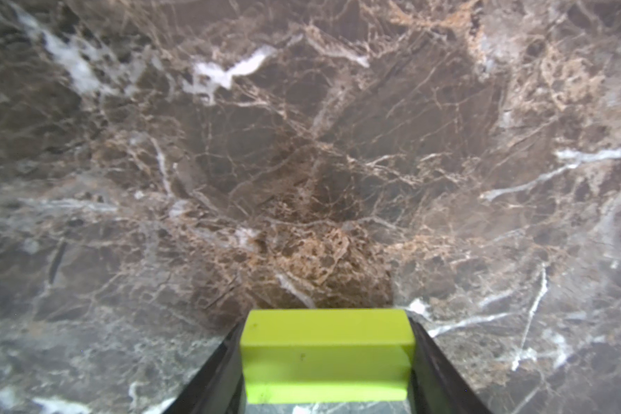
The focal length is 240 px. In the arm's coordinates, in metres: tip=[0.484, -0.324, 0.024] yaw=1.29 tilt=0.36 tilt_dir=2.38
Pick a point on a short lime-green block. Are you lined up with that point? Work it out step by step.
Short lime-green block: at (324, 357)
Going straight down, the gripper lands at: (325, 336)
Offset right in the image ≈ -0.003 m
Offset up in the image ≈ 0.003 m
Image right, in the arm's axes = (cos(yaw), sin(yaw)) = (cos(1.29), sin(1.29)) = (0.277, 0.961)
Image up, in the arm's axes = (-sin(yaw), cos(yaw)) = (-0.961, 0.277)
Move = offset right × image right + offset up × image up = -0.003 × (0.277, 0.961) + 0.003 × (-0.961, 0.277) = (-0.004, -0.002) m
Target = tip + move = (0.484, -0.324) + (-0.004, -0.002) = (0.480, -0.326) m
Length of the move = √((-0.004)² + (-0.002)²) = 0.004 m
Lined up (within 0.02 m)? 0.004 < 0.02, so yes
